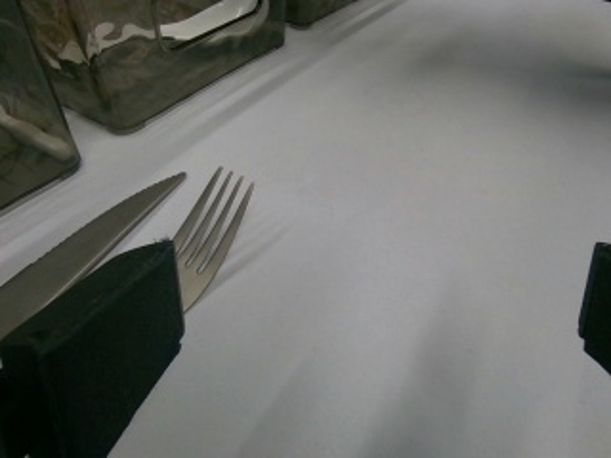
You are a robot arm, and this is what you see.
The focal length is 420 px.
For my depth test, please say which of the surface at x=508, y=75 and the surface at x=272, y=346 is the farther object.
the surface at x=508, y=75
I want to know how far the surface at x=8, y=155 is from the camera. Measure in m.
about 0.173 m
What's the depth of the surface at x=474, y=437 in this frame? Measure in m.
about 0.128 m
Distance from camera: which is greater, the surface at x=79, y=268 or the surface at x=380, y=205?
the surface at x=380, y=205
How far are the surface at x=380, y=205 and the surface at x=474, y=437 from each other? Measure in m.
about 0.107 m
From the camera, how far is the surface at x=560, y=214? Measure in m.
about 0.201 m
